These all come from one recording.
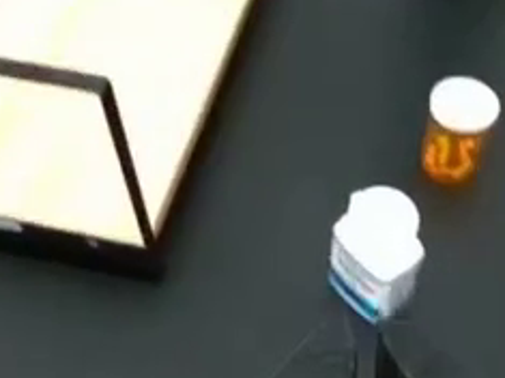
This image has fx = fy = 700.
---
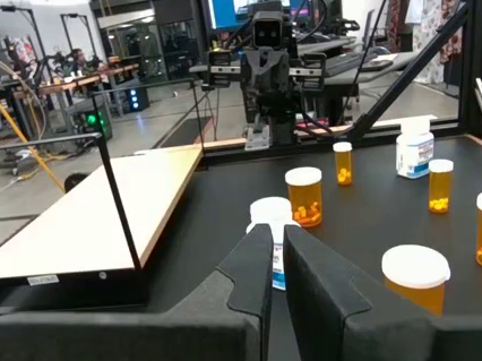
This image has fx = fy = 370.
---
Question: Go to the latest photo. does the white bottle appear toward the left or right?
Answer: right

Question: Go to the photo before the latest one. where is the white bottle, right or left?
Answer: right

